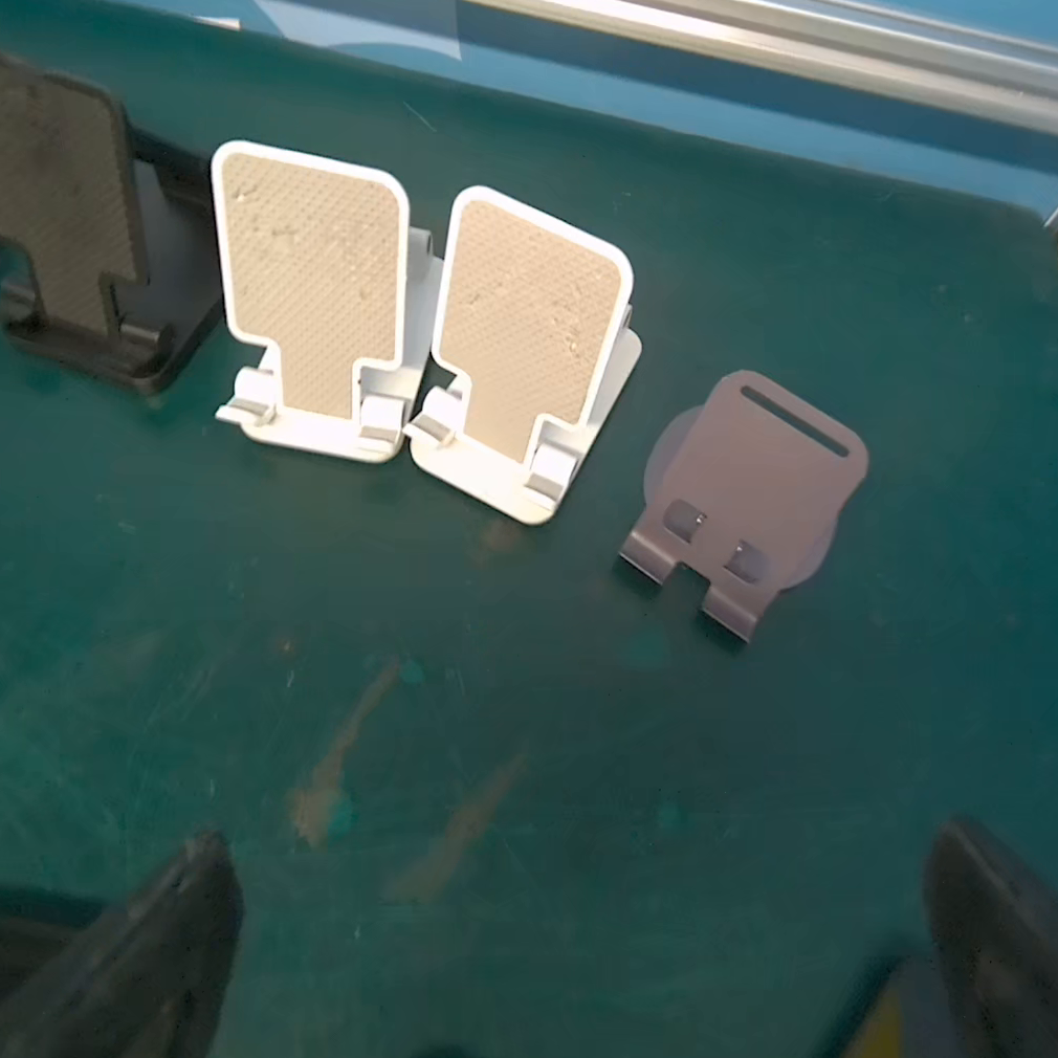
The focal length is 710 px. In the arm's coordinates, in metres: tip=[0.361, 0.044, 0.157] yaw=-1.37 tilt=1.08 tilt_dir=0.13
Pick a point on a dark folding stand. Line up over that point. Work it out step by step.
Dark folding stand: at (105, 207)
Where the gripper would land: (495, 962)
Error right in the picture: about -0.160 m
Error up in the picture: about 0.209 m
Picture right, in the arm's axes = (cos(yaw), sin(yaw)) = (cos(-1.37), sin(-1.37)) = (0.199, -0.980)
Picture up, in the arm's axes = (-sin(yaw), cos(yaw)) = (0.980, 0.199)
Move = error right * picture right + error up * picture up = -0.160 * (0.199, -0.980) + 0.209 * (0.980, 0.199) = (0.173, 0.198) m
New position = tip + move = (0.361, 0.044) + (0.173, 0.198) = (0.534, 0.242) m
Length of the move = sqrt(0.173^2 + 0.198^2) = 0.263 m
Already lined up (within 0.02 m)? 0.263 >= 0.02, so no
